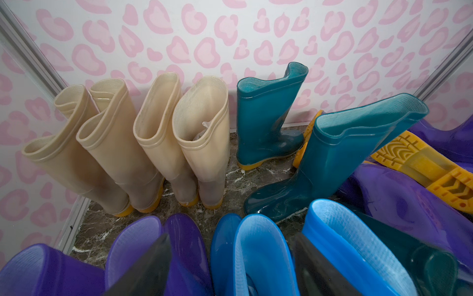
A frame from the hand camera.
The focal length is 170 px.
Is the beige boot at (106, 136) on the gripper's right or left side?
Left.
Specify the displacement of the fingertips to the purple boot at (42, 272), resolved along the gripper's left-right, up-down and forward-back axes.
0.146 m left, 0.050 m down, 0.010 m forward.
In your own frame, how far and which ways do you need to move to touch the dark teal boot at (265, 98)?
0.065 m right, 0.024 m up, 0.260 m forward.
